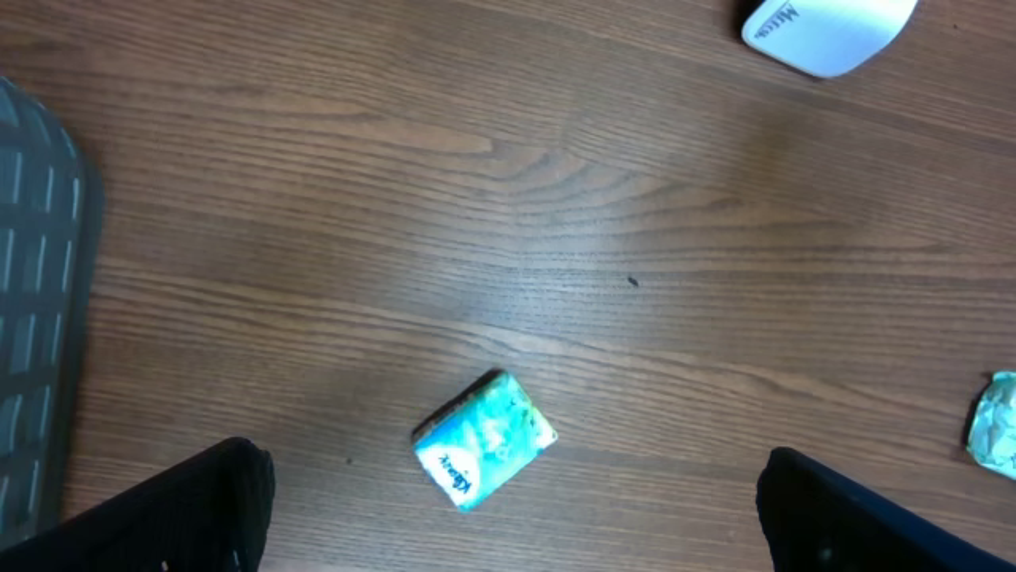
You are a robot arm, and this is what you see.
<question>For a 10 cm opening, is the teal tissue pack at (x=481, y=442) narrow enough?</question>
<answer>yes</answer>
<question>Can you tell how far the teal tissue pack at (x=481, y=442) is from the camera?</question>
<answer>about 31 cm</answer>
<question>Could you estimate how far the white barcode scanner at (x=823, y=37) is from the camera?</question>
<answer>about 35 cm</answer>
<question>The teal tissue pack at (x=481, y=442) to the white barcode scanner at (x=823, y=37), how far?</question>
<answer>about 35 cm</answer>
